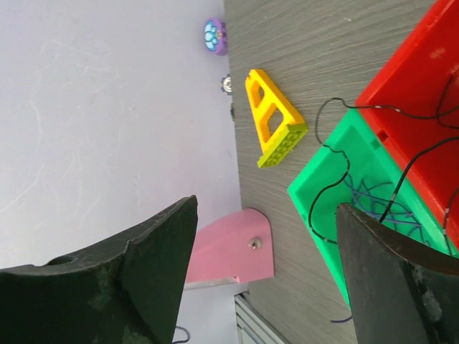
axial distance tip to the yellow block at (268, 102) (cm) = 27.1
